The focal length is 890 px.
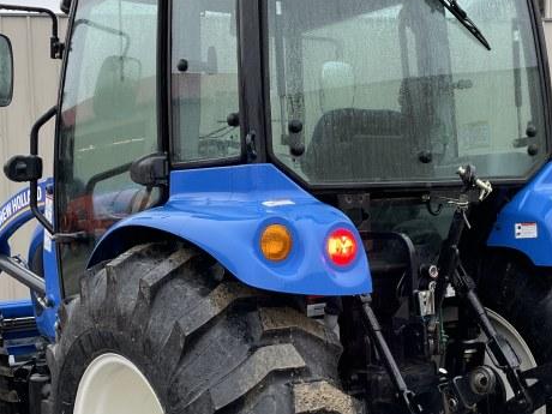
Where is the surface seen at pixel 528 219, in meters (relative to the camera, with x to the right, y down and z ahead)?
(0.81, 0.04, 2.80)

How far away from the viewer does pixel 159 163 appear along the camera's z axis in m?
2.76

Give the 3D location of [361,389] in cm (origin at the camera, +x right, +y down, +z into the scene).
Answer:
(26, 55, 267)

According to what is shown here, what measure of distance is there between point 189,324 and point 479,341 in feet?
3.65

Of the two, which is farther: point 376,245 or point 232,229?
point 376,245

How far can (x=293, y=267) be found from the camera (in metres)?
2.12

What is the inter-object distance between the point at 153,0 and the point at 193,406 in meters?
1.41

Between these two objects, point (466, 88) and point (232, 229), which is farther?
point (466, 88)

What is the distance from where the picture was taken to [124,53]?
3.15m

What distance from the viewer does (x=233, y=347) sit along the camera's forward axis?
2101 millimetres

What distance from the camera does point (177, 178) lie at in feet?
8.92

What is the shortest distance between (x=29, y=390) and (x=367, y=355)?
161cm

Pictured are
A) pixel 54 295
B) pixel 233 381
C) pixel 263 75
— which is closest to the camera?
pixel 233 381

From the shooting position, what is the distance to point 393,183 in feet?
8.78

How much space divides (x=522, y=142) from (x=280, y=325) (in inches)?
51.0

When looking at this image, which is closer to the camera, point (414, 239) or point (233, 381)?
point (233, 381)

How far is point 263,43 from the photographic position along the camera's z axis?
8.14 feet

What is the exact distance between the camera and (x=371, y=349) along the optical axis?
2.65m

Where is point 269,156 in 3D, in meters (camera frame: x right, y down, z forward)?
(-0.01, -0.13, 2.46)

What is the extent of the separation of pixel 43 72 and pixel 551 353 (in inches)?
233

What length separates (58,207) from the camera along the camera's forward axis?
3.60 m

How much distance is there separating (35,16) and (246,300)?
6126mm

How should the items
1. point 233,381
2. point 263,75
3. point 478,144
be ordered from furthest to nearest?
point 478,144
point 263,75
point 233,381
